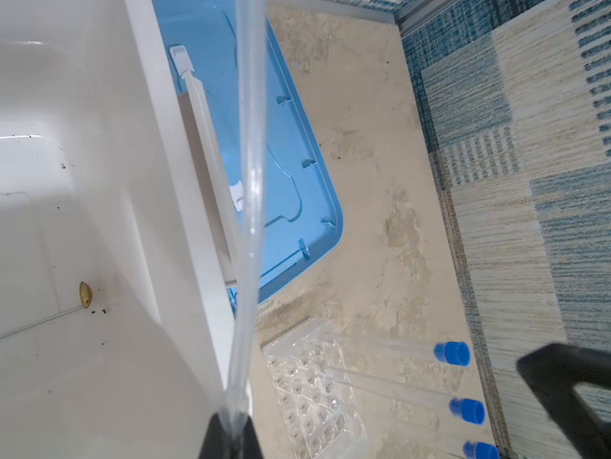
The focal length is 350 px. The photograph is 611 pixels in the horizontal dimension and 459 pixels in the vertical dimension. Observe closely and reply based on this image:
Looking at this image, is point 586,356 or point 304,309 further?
point 304,309

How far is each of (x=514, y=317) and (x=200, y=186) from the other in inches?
24.61

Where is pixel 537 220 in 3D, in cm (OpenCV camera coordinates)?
(32.5, -1.2, 59.3)

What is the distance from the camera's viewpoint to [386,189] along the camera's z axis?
0.536 meters

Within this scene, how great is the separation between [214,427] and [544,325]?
65.1cm

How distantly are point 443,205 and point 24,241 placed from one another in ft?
2.099

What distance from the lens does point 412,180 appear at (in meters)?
0.583

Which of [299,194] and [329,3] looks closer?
[299,194]

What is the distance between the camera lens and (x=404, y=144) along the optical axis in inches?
22.87

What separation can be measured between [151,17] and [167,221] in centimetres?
8.6

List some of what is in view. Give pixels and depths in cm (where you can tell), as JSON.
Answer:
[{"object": "white bin", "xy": [132, 91], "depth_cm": 15.3}, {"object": "clear dropper", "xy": [249, 147]}, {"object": "clear rack", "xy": [312, 397]}]

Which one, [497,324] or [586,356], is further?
[497,324]

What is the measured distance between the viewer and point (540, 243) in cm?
59.5

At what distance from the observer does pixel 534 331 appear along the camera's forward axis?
621 millimetres

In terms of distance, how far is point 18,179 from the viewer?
0.231 m

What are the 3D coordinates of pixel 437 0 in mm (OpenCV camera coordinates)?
(197, -334, 607)

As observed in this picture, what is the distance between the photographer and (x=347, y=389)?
0.433 m

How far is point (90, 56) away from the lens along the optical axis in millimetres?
173
